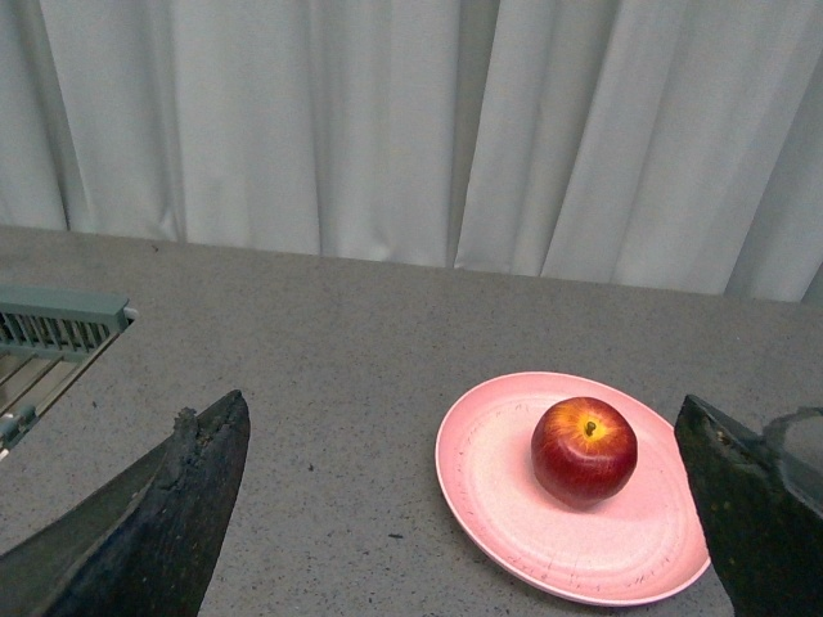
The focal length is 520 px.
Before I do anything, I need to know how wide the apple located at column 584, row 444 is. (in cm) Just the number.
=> 7.7
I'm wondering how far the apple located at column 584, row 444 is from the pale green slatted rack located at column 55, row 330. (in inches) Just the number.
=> 24.8
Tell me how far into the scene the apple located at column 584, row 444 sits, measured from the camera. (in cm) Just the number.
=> 38.3
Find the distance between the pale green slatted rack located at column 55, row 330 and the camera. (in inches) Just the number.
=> 25.0
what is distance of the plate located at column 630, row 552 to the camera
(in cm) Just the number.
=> 38.2
